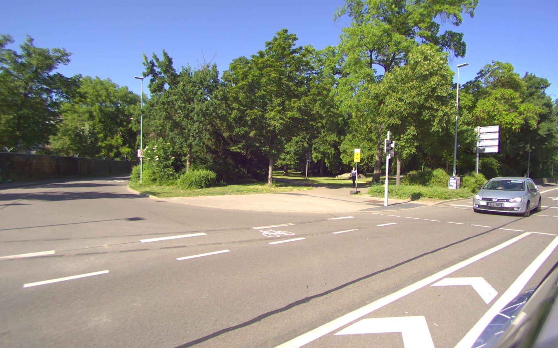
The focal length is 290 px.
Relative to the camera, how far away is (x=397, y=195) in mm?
17247

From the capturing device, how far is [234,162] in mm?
27664

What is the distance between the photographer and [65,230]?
691 cm

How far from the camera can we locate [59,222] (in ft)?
26.2

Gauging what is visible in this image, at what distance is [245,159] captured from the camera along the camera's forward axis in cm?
3167

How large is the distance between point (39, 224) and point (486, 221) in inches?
513

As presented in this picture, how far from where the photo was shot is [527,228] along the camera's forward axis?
26.8ft

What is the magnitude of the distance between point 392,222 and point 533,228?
12.2 ft

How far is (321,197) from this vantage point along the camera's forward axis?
16145mm

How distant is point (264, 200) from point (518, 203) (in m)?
10.3

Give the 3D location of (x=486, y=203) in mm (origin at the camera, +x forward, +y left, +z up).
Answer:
(11369, -8318, -1252)

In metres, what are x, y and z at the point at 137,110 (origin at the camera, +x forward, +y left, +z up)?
(20.30, 9.69, 4.11)

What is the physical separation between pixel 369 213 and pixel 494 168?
25.2 meters

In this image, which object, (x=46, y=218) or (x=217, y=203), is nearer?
(x=46, y=218)

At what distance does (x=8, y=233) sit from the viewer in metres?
6.46

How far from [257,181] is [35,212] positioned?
63.2 ft

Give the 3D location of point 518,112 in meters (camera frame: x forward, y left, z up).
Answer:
(26.36, -22.20, 5.10)

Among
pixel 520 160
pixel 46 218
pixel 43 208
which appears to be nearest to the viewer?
pixel 46 218

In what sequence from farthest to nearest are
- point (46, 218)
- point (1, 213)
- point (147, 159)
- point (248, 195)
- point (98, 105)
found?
point (98, 105) > point (147, 159) > point (248, 195) > point (1, 213) > point (46, 218)

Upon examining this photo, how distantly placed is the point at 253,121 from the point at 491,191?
14.4 m

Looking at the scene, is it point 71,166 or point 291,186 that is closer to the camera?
point 291,186

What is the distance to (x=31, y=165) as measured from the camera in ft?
87.4

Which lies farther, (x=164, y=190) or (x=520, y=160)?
(x=520, y=160)
